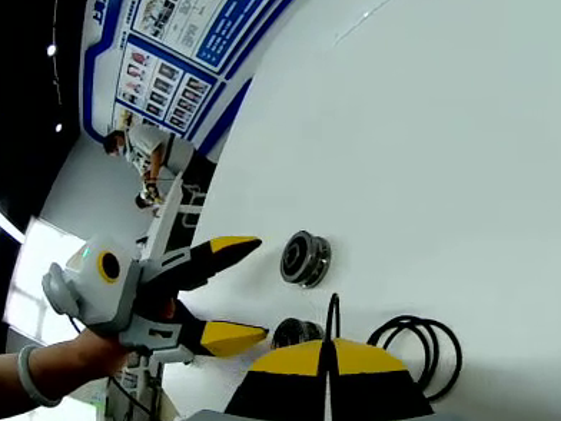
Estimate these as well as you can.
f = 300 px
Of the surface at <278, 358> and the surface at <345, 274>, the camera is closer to the surface at <278, 358>.
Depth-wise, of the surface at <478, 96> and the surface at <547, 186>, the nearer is the surface at <547, 186>.
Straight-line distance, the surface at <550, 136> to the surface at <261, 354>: 27.2 cm.
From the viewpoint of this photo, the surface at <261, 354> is 25.5 cm away.
